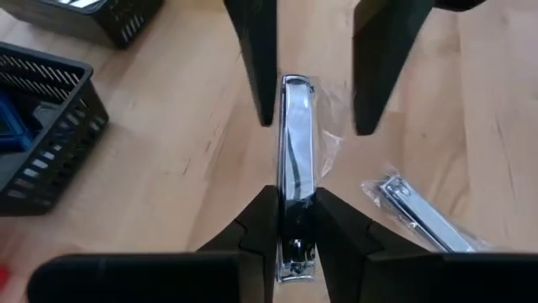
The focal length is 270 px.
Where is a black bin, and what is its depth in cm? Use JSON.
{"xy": [45, 83], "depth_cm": 21.4}
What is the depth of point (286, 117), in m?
0.10
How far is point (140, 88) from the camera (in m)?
0.24
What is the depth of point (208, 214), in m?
0.19
